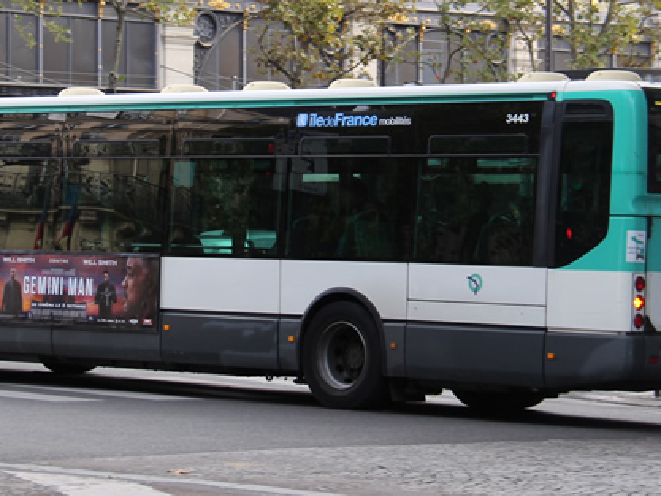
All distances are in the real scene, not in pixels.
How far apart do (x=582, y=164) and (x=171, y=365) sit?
487 cm

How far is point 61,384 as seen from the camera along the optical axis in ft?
59.6

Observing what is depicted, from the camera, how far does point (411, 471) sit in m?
10.7

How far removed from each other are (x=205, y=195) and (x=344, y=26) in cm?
2227

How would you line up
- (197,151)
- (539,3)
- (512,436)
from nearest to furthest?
(512,436) → (197,151) → (539,3)

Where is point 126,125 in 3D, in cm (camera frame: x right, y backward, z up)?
(-201, -1700, 120)

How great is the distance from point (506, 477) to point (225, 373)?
20.2 ft

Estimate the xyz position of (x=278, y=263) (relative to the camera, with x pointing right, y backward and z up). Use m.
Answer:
(-0.47, -15.72, -0.14)

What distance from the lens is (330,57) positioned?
126 ft

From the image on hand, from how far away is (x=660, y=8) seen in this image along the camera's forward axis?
142ft

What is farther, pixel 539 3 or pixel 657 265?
pixel 539 3

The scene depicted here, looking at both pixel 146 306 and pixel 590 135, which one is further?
pixel 146 306

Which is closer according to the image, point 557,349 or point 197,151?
point 557,349

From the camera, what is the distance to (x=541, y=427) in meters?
14.2

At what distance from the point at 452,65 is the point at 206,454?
1458 inches

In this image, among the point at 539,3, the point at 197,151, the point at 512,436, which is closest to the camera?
the point at 512,436

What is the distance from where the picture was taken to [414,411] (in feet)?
50.5

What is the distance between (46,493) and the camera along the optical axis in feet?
31.6

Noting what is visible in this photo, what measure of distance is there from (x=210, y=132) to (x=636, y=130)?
451 cm

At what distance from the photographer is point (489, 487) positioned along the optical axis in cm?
1005

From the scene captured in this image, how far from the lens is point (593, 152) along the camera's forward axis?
13762mm

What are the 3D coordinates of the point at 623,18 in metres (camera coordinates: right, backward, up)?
(7.40, -43.21, 5.79)

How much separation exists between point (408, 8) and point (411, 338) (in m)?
28.2
